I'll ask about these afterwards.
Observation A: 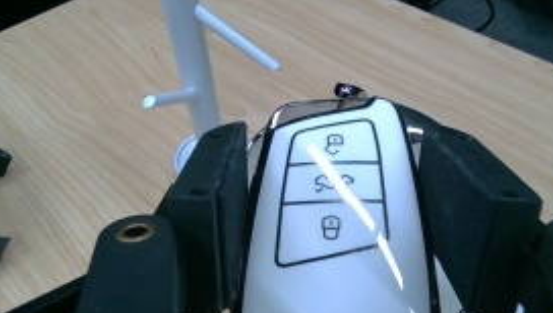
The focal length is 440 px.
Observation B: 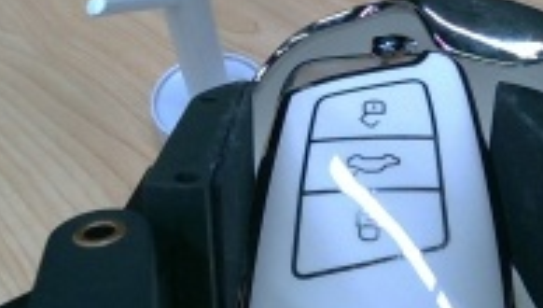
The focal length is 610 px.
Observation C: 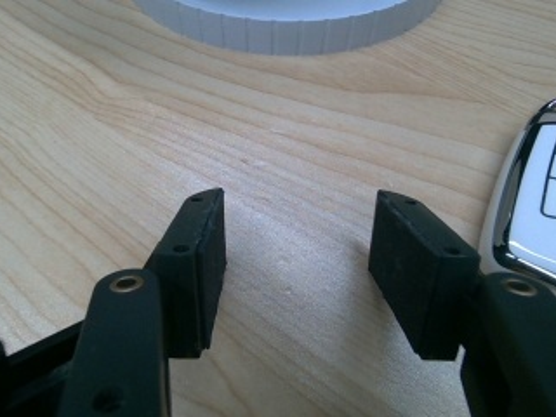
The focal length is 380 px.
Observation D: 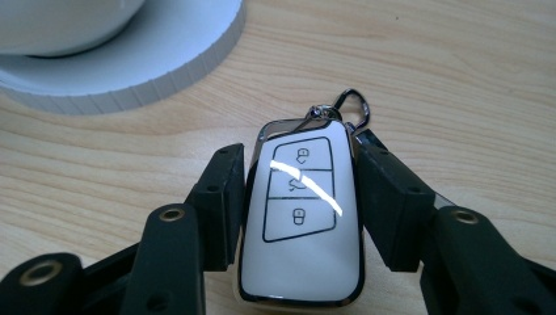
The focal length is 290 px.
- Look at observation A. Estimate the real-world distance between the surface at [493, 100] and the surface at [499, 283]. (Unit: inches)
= 13.4
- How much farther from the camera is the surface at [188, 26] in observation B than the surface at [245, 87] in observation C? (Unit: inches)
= 4.0
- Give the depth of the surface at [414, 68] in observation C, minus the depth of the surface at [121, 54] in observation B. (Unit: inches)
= -7.3
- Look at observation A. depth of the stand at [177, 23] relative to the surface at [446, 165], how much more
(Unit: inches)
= 5.8
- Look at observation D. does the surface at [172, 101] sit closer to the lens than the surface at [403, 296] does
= No
